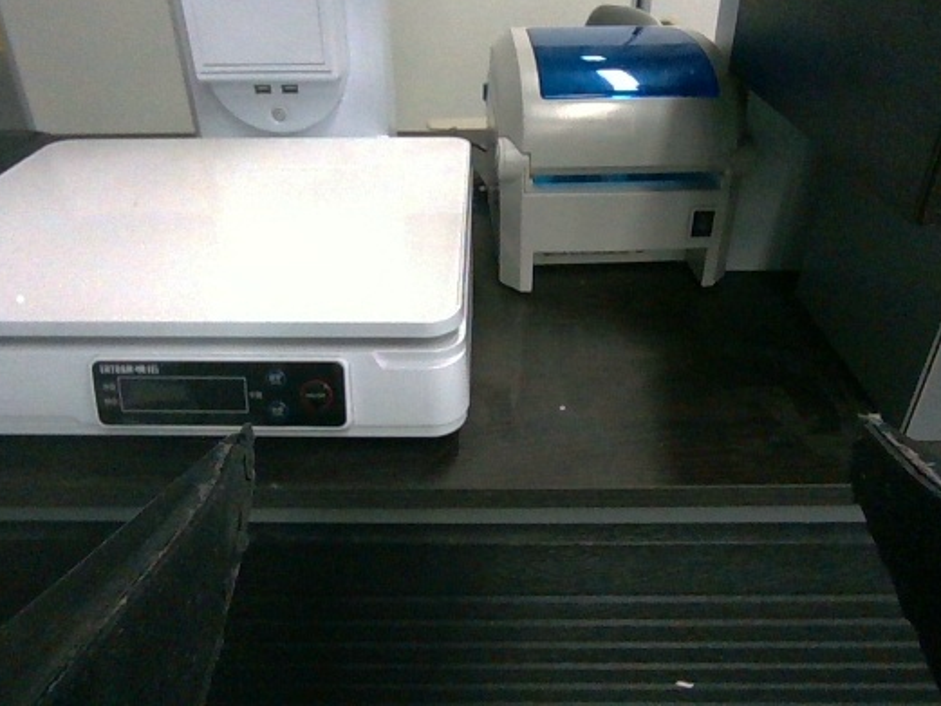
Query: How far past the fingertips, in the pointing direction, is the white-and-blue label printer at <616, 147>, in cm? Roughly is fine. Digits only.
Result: 41
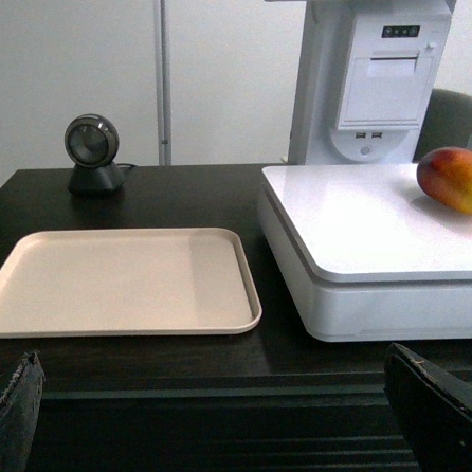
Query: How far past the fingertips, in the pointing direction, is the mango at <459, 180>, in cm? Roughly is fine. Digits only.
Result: 33
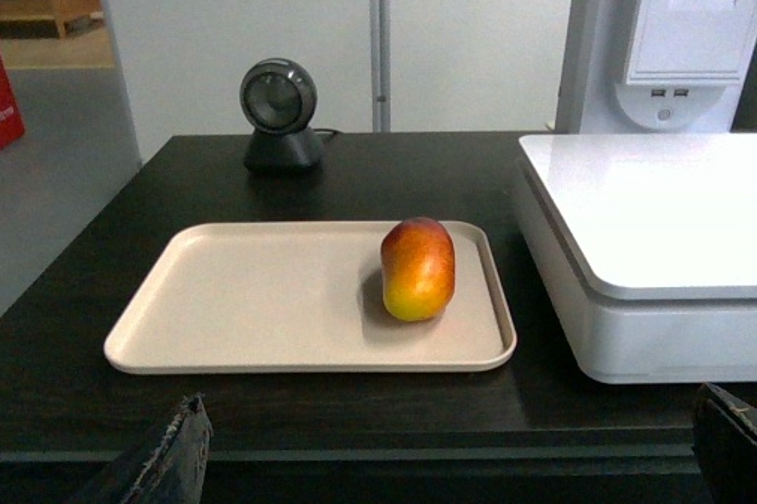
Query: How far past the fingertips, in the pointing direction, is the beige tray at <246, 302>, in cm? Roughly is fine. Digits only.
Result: 34
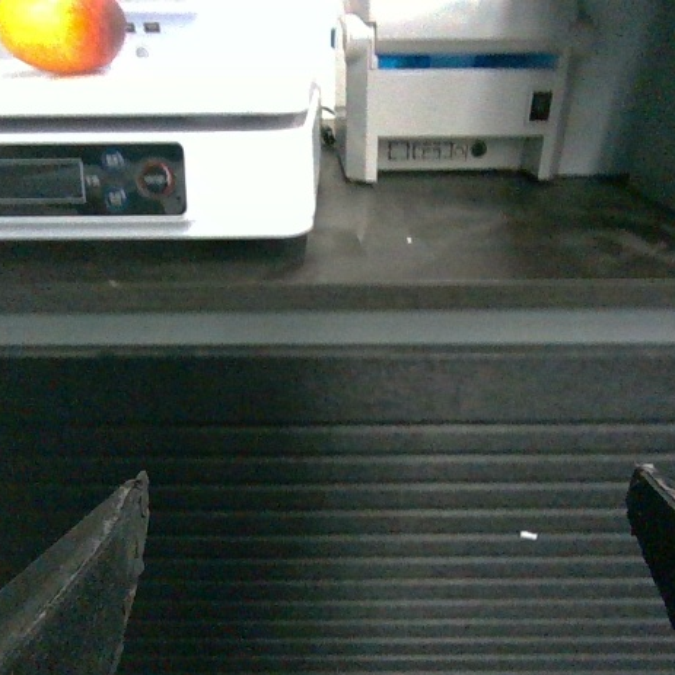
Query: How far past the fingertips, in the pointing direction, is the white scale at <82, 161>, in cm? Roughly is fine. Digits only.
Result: 22
